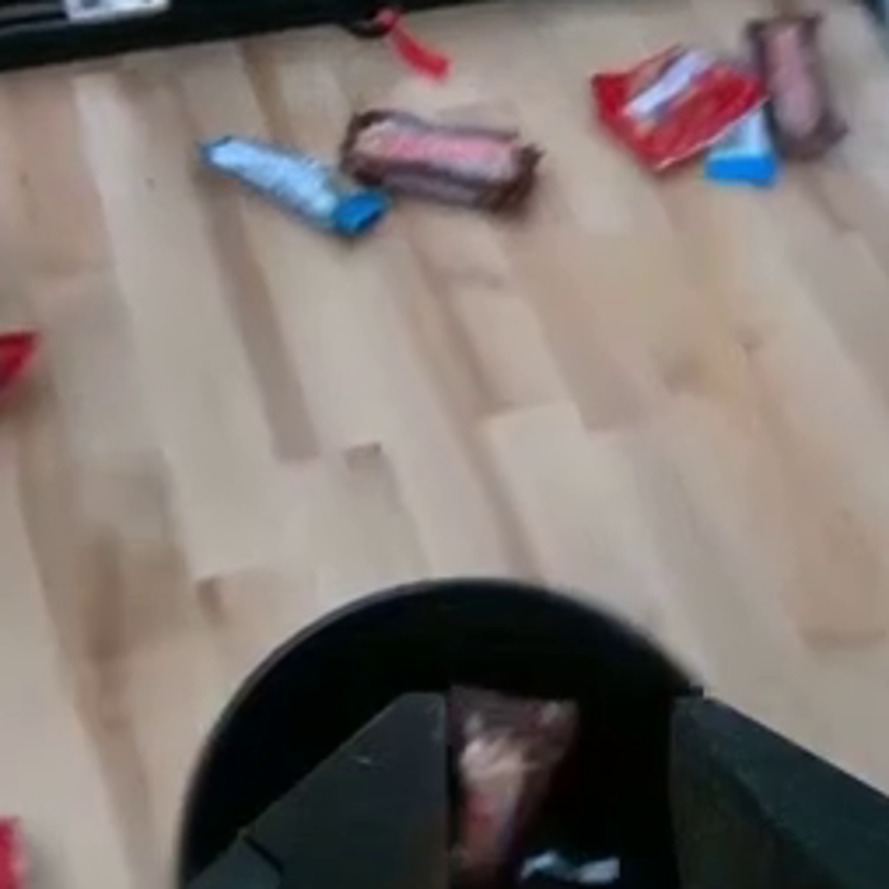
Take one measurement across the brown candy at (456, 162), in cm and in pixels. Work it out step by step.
Actual size: about 9.1 cm
Endpoints: (346, 143), (532, 176)
Size in the image = sqrt((532 - 346)^2 + (176 - 143)^2) = 189 px
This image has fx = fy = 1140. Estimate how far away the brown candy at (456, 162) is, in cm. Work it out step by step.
Distance = focal length * actual size / size in the image = 1140 * 9.1 / 189 = 54.9 cm
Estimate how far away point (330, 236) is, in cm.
53.9
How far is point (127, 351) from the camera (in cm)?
49.3
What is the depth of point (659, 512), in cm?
47.0
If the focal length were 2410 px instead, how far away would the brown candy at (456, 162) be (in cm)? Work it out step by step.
Distance = focal length * actual size / size in the image = 2410 * 9.1 / 189 = 116.0 cm
